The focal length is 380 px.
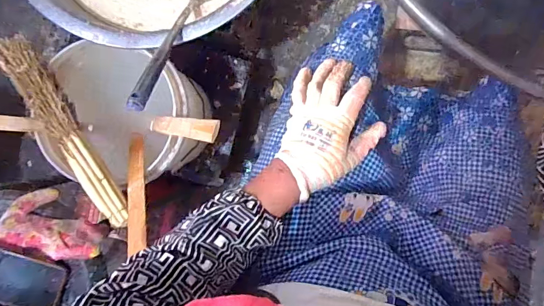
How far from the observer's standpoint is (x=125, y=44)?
649 mm

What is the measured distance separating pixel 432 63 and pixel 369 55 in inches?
19.02

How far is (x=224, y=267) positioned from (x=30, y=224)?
348mm

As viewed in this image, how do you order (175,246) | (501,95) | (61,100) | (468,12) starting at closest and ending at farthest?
(175,246), (501,95), (468,12), (61,100)

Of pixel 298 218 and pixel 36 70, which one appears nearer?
pixel 298 218

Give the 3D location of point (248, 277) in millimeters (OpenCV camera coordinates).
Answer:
(-26, 142, 437)

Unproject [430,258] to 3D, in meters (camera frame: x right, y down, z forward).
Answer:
(0.188, 0.124, 0.441)

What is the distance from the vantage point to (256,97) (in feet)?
3.13

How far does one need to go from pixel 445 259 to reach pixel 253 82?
65.0 cm

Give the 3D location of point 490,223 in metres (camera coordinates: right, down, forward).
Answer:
(0.260, 0.084, 0.441)

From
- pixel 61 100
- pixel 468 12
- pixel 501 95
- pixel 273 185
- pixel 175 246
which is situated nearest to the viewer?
pixel 175 246

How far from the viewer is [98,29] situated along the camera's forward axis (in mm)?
639

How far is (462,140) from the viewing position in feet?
1.59

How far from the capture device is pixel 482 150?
466 mm

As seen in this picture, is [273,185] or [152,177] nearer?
[273,185]

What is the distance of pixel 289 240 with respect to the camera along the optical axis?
0.46 m

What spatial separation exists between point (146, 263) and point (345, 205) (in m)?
0.23

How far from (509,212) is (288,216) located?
26.5 centimetres

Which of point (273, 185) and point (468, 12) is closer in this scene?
point (273, 185)

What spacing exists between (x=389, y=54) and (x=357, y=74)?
1.620ft

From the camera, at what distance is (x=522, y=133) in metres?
0.47

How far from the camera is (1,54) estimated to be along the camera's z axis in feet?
2.09

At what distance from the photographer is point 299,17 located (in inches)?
38.15
